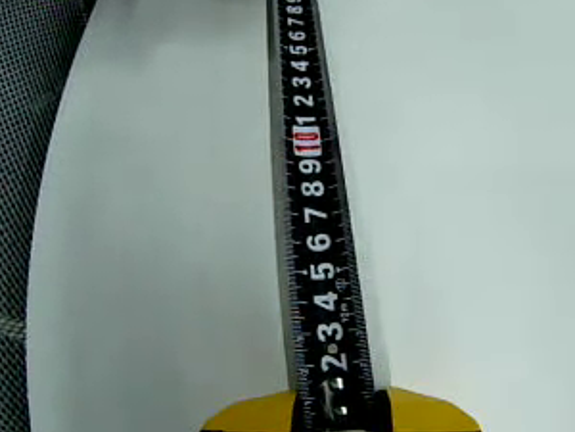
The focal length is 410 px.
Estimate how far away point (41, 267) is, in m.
0.146
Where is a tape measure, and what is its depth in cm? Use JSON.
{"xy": [322, 296], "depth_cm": 12.0}
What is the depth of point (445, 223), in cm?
15.0
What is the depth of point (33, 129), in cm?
18.7
